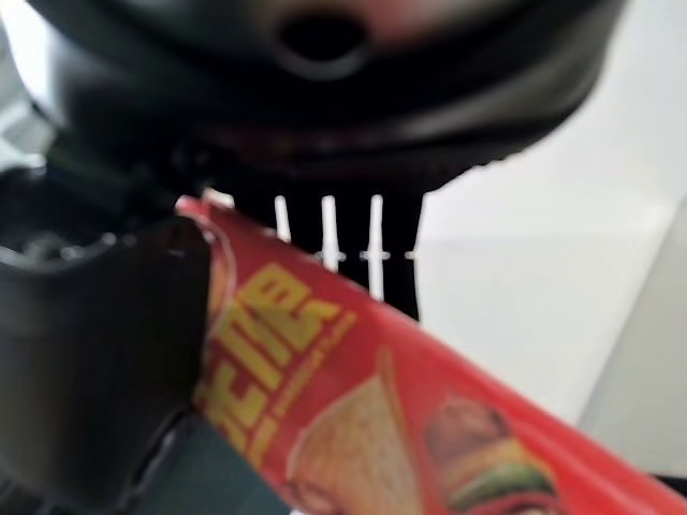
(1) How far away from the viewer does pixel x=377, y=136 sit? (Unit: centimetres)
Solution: 6.7 centimetres
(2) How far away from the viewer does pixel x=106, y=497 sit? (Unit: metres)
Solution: 0.065 metres
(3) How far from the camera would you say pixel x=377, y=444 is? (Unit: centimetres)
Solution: 6.8 centimetres
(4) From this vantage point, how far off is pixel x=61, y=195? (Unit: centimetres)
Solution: 5.8 centimetres
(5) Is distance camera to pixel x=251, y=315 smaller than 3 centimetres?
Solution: No
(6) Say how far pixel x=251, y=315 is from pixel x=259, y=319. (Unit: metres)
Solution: 0.002 metres
